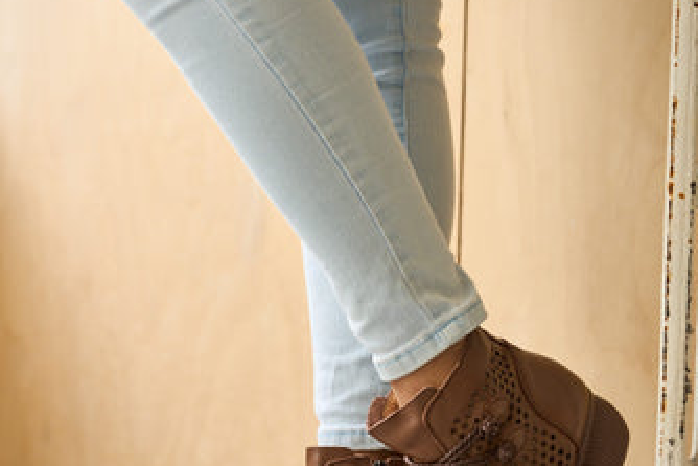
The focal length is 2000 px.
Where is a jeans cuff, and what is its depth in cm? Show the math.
Position in the image: (431, 343)
Edge pixels: (381, 375), (483, 310)
Span in pixels = √((483 - 381)² + (375 - 310)²) = 121 px
Physical span ≈ 8.3 cm
Distance from the camera = focal length × physical span / span in pixels = 2000 × 8.3 / 121 = 137.2 cm
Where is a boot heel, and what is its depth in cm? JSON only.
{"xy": [602, 448], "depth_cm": 144.6}
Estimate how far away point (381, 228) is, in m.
1.35
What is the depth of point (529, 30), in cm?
171.6
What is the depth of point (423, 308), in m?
1.36
